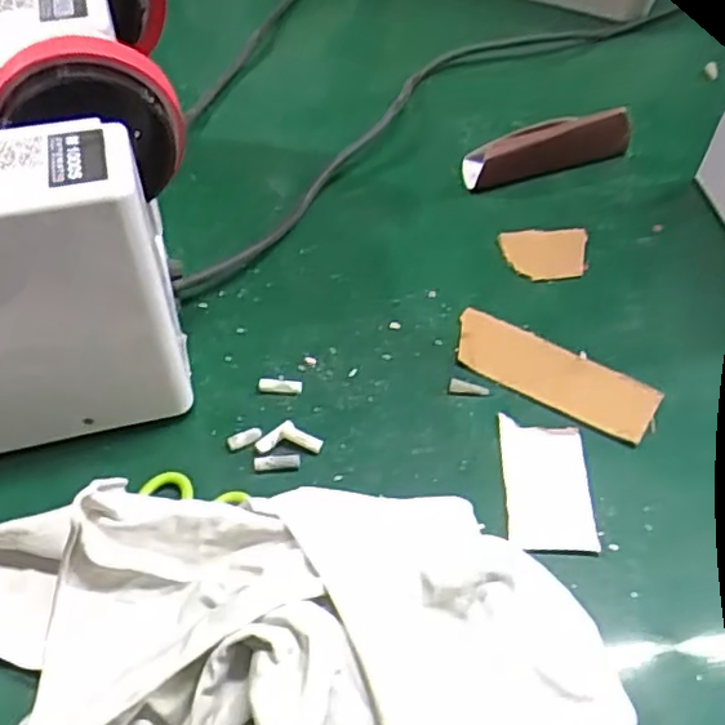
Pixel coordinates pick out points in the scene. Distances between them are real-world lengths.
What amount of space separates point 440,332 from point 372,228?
10.4 cm

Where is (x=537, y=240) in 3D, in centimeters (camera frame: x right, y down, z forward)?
(11.0, -7.7, 48.0)

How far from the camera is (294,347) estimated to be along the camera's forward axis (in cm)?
43.2

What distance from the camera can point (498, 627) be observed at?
1.006ft

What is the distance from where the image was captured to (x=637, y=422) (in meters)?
0.393

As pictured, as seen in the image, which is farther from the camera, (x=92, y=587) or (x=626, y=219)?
(x=626, y=219)

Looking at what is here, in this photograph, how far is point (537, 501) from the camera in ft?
1.203

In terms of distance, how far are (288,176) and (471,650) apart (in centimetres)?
33.7

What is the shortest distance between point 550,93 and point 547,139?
4.85 inches

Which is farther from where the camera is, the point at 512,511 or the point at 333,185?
the point at 333,185

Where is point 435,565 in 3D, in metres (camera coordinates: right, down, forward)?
(0.030, 0.083, 0.310)

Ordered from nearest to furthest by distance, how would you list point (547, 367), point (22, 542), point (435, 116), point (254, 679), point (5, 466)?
1. point (254, 679)
2. point (22, 542)
3. point (5, 466)
4. point (547, 367)
5. point (435, 116)

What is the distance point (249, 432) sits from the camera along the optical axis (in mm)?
388

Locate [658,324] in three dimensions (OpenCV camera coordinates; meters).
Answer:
(0.171, -0.022, 0.441)

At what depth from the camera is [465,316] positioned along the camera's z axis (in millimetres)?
440

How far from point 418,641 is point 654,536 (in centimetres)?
13.1

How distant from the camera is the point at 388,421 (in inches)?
15.70

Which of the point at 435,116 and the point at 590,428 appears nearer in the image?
the point at 590,428

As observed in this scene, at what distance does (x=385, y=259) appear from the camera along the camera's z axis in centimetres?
48.4

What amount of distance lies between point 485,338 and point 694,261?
158mm

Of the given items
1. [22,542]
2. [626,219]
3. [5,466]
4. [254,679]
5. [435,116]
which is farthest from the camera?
[435,116]

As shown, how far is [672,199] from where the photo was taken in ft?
1.699

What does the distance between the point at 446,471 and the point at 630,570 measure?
9.5 centimetres
